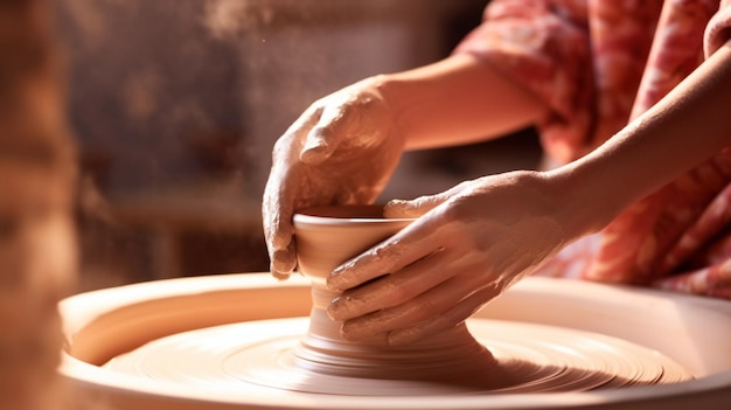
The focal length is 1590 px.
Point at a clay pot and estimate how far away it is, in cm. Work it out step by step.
Position in the image: (374, 355)
Opposite edges: (294, 217), (455, 390)
Size in the image = sqrt((455 - 294)^2 + (390 - 217)^2) = 236 px
Actual size ≈ 13.9 cm
Depth = focal length * actual size / size in the image = 1590 * 13.9 / 236 = 93.6 cm
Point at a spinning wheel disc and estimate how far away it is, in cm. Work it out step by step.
Position in the image: (507, 346)
Opposite edges: (105, 365), (689, 374)
Size in the image = sqrt((689 - 105)^2 + (374 - 365)^2) = 584 px
Actual size ≈ 36.2 cm
Depth = focal length * actual size / size in the image = 1590 * 36.2 / 584 = 98.6 cm
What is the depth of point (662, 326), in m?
1.050
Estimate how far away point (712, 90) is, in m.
1.009
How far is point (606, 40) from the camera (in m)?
1.233
